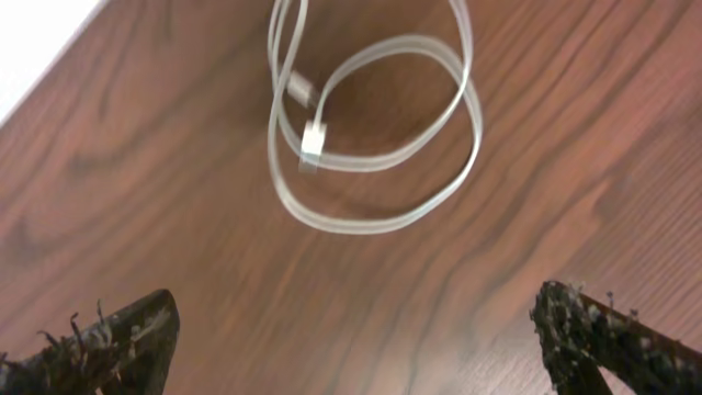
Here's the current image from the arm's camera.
Is it more than 0.5 m from the camera to the spot at (565,79)? (Y/N)
N
Which is farther out, the spot at (634,97) or the spot at (166,102)? Use a full sentence.
Between the spot at (634,97) and the spot at (166,102), the greater distance from the camera belongs to the spot at (166,102).
So how far is the spot at (166,102) from the spot at (399,123)? Use a full sentence.
The direct distance between the spot at (166,102) and the spot at (399,123) works out to 0.166 m.
I want to know how far the spot at (679,221) is from the camera. Use a full sentence.
Seen from the camera, the spot at (679,221) lies at a depth of 0.203 m.
What's the distance from my viewpoint to the spot at (675,99)? Use a full sentence.
In this image, the depth of the spot at (675,99) is roughly 0.207 m.
what depth is the spot at (399,123) at
Use a full sentence.
The camera's distance to the spot at (399,123) comes out to 0.228 m.
Estimate depth: the spot at (397,306). Use a full sentence.
The camera is separated from the spot at (397,306) by 0.223 m.
